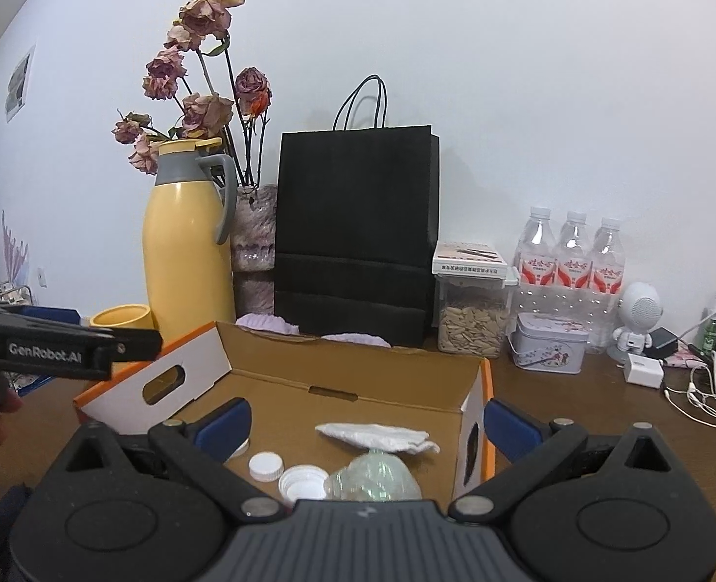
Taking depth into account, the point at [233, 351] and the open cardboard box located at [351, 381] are 15.6 cm apart.
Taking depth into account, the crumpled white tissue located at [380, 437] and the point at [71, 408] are 38.2 cm apart.
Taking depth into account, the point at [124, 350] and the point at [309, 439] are 21.5 cm apart.
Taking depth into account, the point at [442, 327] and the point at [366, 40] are 52.4 cm apart.
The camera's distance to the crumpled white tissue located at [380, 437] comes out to 25.3 cm.
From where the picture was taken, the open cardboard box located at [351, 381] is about 39.9 cm away.
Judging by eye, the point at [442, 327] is 52.1 cm from the camera.
